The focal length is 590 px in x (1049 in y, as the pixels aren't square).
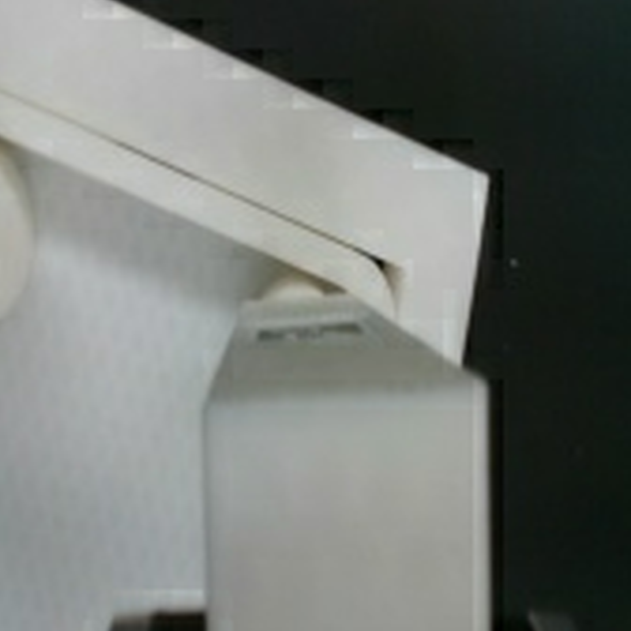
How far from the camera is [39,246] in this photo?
0.191m

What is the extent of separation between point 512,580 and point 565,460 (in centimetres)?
3.0

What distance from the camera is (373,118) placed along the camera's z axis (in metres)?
0.200

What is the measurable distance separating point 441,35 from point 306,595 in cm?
15.7

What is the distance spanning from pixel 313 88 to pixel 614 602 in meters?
0.150

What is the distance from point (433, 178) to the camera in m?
0.176

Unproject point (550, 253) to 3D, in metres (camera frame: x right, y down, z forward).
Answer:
(0.081, -0.012, 0.208)

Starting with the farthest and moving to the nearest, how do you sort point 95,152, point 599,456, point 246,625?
point 599,456, point 95,152, point 246,625

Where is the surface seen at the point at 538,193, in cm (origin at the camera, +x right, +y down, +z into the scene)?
(7.6, -2.3, 20.6)

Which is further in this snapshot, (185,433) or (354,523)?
(185,433)

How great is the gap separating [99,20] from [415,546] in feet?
0.445

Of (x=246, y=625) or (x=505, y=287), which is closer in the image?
(x=246, y=625)

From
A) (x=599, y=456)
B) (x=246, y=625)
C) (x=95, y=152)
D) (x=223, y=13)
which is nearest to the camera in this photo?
(x=246, y=625)

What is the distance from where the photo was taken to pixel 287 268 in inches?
7.56

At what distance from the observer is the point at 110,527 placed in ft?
0.651

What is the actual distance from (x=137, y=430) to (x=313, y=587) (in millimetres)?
143

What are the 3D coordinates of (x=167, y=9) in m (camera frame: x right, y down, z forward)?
(-0.048, -0.055, 0.192)

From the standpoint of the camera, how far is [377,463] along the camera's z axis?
0.221ft

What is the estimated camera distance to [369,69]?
7.83 inches

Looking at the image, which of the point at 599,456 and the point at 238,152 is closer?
the point at 238,152

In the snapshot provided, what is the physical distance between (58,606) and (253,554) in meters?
0.160

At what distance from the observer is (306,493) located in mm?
67

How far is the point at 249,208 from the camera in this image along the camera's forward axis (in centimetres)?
17.2
